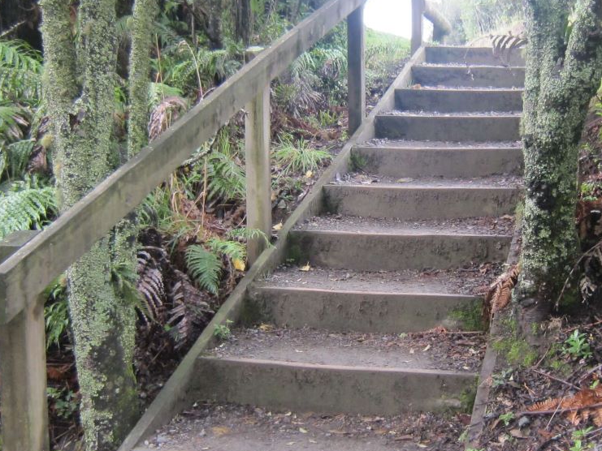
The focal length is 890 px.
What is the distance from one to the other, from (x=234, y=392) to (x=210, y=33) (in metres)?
3.13

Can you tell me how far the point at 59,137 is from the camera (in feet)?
11.7

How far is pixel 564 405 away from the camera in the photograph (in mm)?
3183

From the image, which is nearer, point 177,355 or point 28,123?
point 177,355

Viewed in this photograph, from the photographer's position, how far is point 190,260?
4509mm

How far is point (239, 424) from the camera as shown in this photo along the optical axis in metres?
3.88

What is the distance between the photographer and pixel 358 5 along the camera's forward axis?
6.10 meters

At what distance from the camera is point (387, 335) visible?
169 inches

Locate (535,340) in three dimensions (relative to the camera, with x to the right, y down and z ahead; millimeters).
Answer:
(970, 475, 3594)

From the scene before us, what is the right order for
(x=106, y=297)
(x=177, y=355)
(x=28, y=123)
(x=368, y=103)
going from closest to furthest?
(x=106, y=297), (x=177, y=355), (x=28, y=123), (x=368, y=103)

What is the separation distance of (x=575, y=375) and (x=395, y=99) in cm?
374

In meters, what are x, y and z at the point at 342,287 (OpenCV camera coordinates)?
(0.22, 0.32, 4.51)

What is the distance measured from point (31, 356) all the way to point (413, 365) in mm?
1628

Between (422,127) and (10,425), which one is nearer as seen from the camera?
(10,425)

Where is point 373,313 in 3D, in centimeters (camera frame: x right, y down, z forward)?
(36, 43, 434)

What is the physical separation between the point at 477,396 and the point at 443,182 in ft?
7.42

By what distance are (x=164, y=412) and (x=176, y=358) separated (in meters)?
0.49

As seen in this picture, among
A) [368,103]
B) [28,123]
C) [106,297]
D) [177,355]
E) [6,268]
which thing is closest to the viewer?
[6,268]

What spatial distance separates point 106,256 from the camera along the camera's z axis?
12.0 feet

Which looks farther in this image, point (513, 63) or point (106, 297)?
point (513, 63)

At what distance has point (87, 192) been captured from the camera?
3563 millimetres

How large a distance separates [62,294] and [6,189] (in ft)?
3.30

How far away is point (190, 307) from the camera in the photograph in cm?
436
